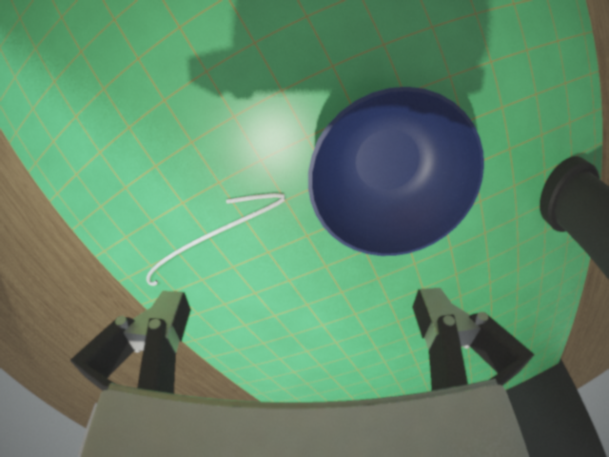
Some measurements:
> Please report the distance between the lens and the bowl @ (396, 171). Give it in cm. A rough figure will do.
26 cm
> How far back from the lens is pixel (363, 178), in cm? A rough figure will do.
26 cm
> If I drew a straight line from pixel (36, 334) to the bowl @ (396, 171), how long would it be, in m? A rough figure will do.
2.66 m
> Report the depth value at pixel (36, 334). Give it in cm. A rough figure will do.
165 cm
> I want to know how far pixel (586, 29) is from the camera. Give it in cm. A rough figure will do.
17 cm
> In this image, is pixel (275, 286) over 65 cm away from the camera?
nope
